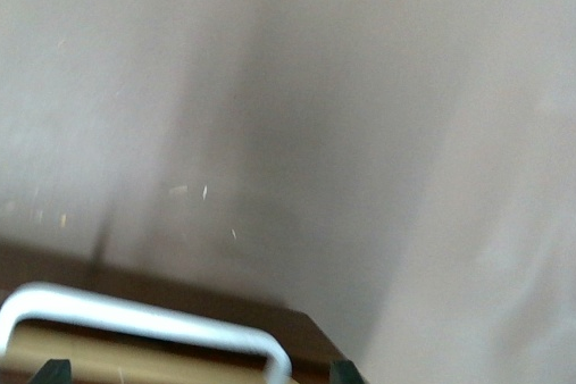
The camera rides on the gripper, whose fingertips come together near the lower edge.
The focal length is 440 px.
Is the white handle positioned to the left or right of the gripper in this frame? Left.
How far in front of the end effector tip, along its axis, is the white handle? About 88 millimeters.
